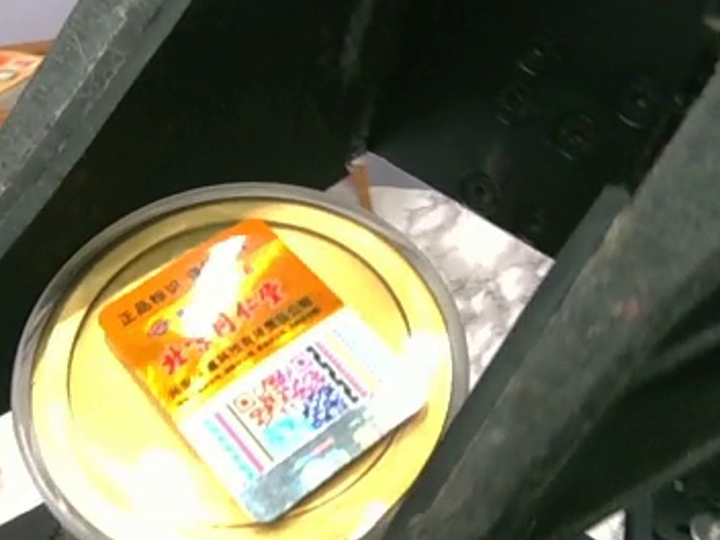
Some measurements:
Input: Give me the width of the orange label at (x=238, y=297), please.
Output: ~1.7 centimetres
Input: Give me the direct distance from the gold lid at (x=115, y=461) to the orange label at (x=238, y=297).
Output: ~1.7 centimetres
